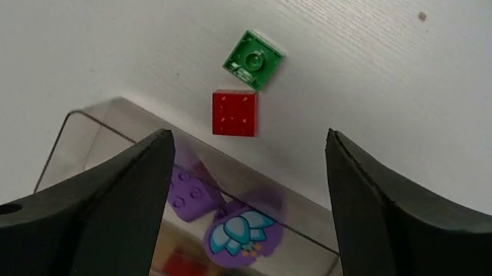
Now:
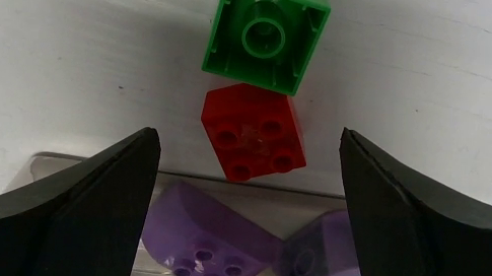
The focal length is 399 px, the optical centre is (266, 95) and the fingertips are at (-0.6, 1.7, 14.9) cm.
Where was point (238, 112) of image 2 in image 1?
[229, 99]
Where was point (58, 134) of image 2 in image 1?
[134, 89]
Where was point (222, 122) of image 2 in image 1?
[219, 103]
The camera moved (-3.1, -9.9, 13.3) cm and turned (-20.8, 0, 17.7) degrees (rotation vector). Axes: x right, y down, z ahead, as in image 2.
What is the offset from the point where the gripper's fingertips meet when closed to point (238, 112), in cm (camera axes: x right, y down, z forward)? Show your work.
In image 1: (229, 99)
Lens distortion: small
Corrected for the turn = (229, 99) rotated by (20.8, 0, -17.7) degrees = (207, -37)
Shift in y = -37 - 112 = -149 px
Pixels from centre = -37 - 95 = -132 px
Depth = (focal length · move down - pixels from centre · move ahead) / shift = (399 · (-9.9) - (-132) · 13.3) / (-149) = (-3950.1 - (-1755.6)) / (-149) = -2194.5 / (-149) = 14.7 cm
Right of the camera = (x - centre x) · depth / focal length = (238 - 266) · 14.7 / 399 = -1.0 cm
Down from the camera = (y - centre y) · depth / focal length = (112 - 95) · 14.7 / 399 = 0.6 cm
From the fingertips = (right, down, depth) - fingertips = (-1.0, 0.6, 14.7) - (-0.6, 1.7, 14.9) = (-0.4, -1.1, -0.2) cm
Between the fingers? maybe
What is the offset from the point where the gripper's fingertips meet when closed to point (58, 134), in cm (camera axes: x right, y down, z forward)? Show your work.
In image 1: (134, 89)
Lens distortion: small
Corrected for the turn = (134, 89) rotated by (20.8, 0, -17.7) degrees = (108, -16)
Shift in y = -16 - 134 = -150 px
Pixels from centre = -16 - 95 = -111 px
Depth = (focal length · move down - pixels from centre · move ahead) / shift = (399 · (-9.9) - (-111) · 13.3) / (-150) = (-3950.1 - (-1476.3)) / (-150) = -2473.8 / (-150) = 16.5 cm
Right of the camera = (x - centre x) · depth / focal length = (58 - 266) · 16.5 / 399 = -8.6 cm
Down from the camera = (y - centre y) · depth / focal length = (134 - 95) · 16.5 / 399 = 1.6 cm
From the fingertips = (right, down, depth) - fingertips = (-8.6, 1.6, 16.5) - (-0.6, 1.7, 14.9) = (-8.0, -0.1, 1.6) cm
Between the fingers? no
